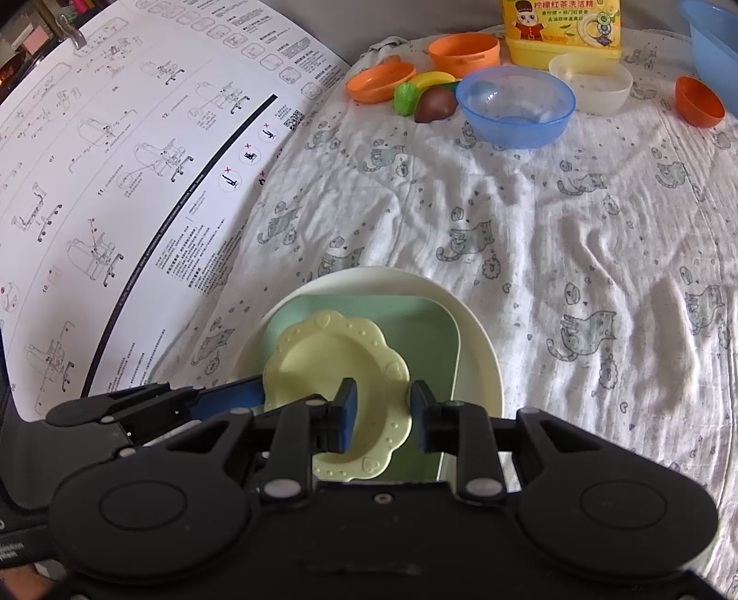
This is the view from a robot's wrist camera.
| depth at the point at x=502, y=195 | 24.6 cm. |
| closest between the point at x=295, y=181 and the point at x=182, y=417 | The point at x=182, y=417. |
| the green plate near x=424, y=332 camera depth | 20.4 cm. |
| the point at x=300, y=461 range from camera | 6.5 cm. |
